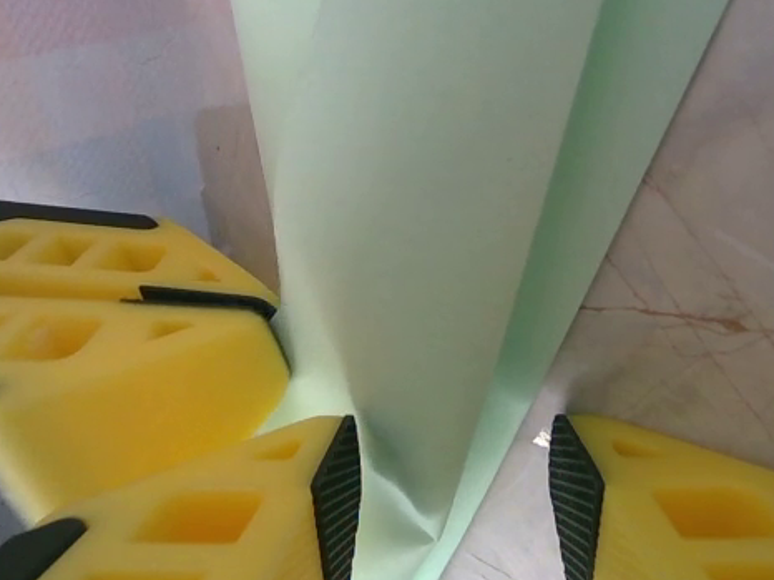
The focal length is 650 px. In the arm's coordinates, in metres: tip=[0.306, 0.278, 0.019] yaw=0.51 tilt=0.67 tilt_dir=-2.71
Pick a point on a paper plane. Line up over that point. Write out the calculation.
Paper plane: at (470, 100)
Going straight down, the gripper lands at: (472, 432)
Gap right in the picture: about 0.000 m
Gap up in the picture: about 0.049 m
Picture right, in the arm's axes = (cos(yaw), sin(yaw)) = (cos(0.51), sin(0.51)) = (0.873, 0.488)
Picture up, in the arm's axes = (-sin(yaw), cos(yaw)) = (-0.488, 0.873)
Move = gap right * picture right + gap up * picture up = 0.000 * (0.873, 0.488) + 0.049 * (-0.488, 0.873) = (-0.024, 0.043) m
New position = tip + move = (0.306, 0.278) + (-0.024, 0.043) = (0.282, 0.321) m
Length of the move = sqrt((-0.024)^2 + 0.043^2) = 0.049 m
Lined up to begin with (within 0.02 m)? 0.049 >= 0.02, so no
